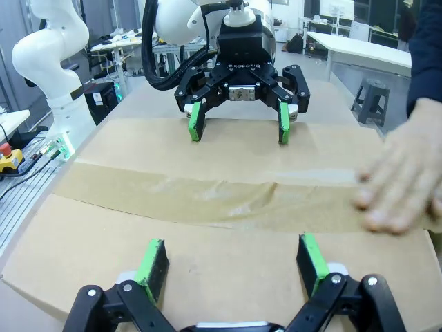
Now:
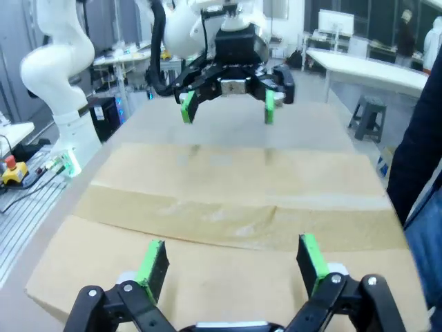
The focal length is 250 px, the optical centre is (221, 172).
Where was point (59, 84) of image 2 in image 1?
[50, 67]
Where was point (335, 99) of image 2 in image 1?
[337, 83]
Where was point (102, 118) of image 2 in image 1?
[101, 103]
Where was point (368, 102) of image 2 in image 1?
[371, 85]
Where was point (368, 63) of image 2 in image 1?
[370, 46]
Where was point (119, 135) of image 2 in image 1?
[113, 113]
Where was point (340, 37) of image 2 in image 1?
[341, 20]
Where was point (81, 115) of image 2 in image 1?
[74, 98]
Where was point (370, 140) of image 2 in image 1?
[373, 123]
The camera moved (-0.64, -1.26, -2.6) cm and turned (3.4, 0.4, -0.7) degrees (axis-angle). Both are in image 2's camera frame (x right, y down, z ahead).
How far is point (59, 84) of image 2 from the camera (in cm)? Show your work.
Same point in image 1: (50, 67)
Lens distortion: too large to triangulate
Estimated depth ≈ 49.9 cm
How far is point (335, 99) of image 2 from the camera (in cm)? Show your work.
Same point in image 1: (337, 83)
Lens distortion: too large to triangulate
Estimated depth ≈ 302.3 cm
